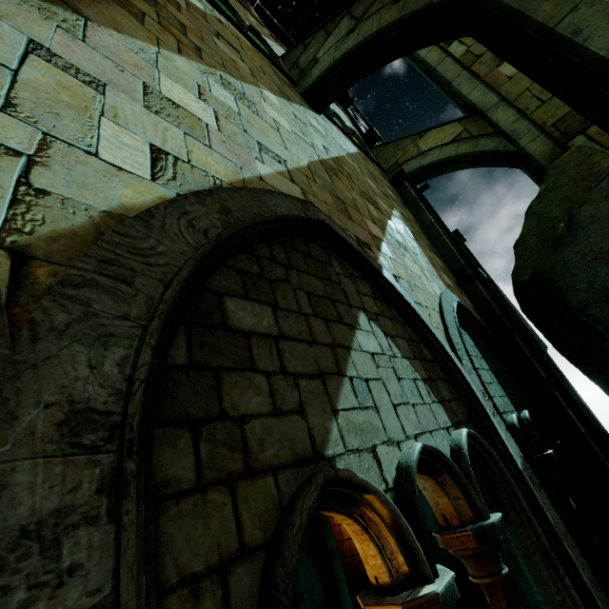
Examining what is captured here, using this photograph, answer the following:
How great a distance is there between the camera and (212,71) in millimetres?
3564

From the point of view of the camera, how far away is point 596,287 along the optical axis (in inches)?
189

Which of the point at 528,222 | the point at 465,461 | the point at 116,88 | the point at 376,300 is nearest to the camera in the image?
the point at 116,88

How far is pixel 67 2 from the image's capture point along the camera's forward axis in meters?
2.16

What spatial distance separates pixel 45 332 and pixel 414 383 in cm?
269

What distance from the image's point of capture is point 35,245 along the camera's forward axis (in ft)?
3.58

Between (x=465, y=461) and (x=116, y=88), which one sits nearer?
(x=116, y=88)

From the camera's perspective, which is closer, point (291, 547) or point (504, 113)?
point (291, 547)

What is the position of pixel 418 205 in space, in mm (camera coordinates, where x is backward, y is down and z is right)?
(-9172, -2995, 3425)

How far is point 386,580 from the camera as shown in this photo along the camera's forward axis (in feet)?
4.75

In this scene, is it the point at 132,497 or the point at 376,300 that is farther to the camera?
the point at 376,300

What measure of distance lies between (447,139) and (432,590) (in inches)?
416

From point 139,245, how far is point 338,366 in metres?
1.41

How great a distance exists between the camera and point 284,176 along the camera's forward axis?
10.8 feet

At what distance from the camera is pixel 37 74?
157 cm

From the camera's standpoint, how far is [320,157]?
4961mm

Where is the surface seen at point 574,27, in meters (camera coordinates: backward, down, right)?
(-3.41, -3.11, 3.02)

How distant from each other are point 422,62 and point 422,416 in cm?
1217

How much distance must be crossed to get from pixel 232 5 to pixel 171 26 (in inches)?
232

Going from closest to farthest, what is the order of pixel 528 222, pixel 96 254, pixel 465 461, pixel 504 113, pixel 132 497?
pixel 132 497, pixel 96 254, pixel 465 461, pixel 528 222, pixel 504 113

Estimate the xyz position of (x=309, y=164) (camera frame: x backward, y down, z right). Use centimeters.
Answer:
(-429, -198, 7)

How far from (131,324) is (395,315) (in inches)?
113

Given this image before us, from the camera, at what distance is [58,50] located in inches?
70.6
